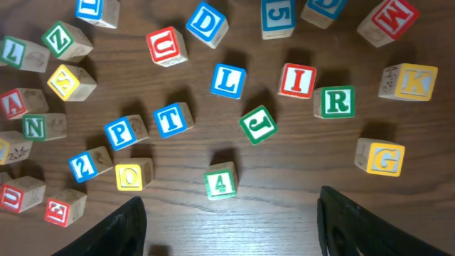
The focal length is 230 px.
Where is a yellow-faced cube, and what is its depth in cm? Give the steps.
Location: (135, 168)
Edge pixels: (116, 176), (152, 173)
Size in the image = √((152 − 116)² + (176 − 173)²) = 36 px
Physical size ≈ 4.0 cm
Depth = focal length × physical size ÷ size in the image = 230 × 4.0 ÷ 36 = 25.6 cm
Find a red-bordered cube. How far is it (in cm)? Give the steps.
Location: (297, 74)
Edge pixels: (281, 78), (314, 84)
Size in the image = √((314 − 281)² + (84 − 78)²) = 34 px
Physical size ≈ 3.1 cm
Depth = focal length × physical size ÷ size in the image = 230 × 3.1 ÷ 34 = 21.0 cm
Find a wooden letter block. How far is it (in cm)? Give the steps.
Location: (379, 153)
Edge pixels: (376, 174), (382, 140)
Size in the image = √((382 − 376)² + (174 − 140)²) = 35 px
Physical size ≈ 3.3 cm
Depth = focal length × physical size ÷ size in the image = 230 × 3.3 ÷ 35 = 21.7 cm
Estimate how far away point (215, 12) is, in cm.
22.3
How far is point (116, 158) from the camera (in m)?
0.29
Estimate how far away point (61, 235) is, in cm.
31.0
